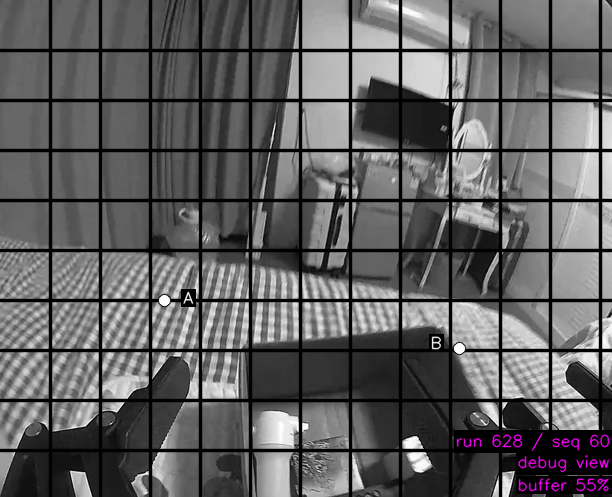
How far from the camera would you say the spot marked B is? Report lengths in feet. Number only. 1.4
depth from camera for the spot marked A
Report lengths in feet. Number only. 1.3
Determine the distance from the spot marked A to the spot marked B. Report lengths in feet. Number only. 1.6
